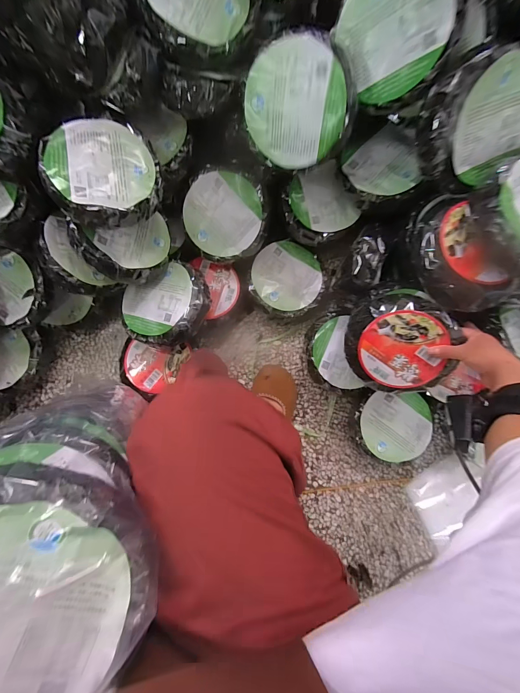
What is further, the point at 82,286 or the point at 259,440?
the point at 82,286

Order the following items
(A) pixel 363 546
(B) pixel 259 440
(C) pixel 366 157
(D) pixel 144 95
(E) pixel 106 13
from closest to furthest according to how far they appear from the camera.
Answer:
1. (B) pixel 259 440
2. (E) pixel 106 13
3. (D) pixel 144 95
4. (C) pixel 366 157
5. (A) pixel 363 546

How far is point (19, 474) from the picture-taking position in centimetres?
21.7

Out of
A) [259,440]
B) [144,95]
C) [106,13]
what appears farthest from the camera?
[144,95]

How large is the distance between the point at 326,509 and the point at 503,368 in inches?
17.87

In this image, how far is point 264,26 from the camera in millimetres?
518

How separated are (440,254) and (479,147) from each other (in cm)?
15.8

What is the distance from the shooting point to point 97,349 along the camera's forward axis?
2.344 feet

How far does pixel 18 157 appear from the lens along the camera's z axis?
0.468m

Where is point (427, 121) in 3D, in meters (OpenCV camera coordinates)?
(0.240, -0.322, 0.453)

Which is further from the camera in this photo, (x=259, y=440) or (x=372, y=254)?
(x=372, y=254)

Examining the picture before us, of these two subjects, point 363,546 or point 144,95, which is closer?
point 144,95

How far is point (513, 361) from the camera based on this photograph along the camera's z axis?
0.434 meters

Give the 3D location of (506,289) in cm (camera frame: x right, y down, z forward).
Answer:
(39.4, -9.2, 50.6)

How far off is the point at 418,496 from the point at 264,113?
30.93 inches

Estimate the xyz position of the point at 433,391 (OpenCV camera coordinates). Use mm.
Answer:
(380, 100, 694)

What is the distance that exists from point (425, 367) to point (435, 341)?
0.048 meters

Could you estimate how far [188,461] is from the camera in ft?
0.811

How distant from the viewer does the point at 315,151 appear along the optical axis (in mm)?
500

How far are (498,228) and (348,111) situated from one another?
0.269 m

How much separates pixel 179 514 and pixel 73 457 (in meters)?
0.116

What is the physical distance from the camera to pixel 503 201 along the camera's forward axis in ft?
1.433

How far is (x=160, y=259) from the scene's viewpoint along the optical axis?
1.938ft
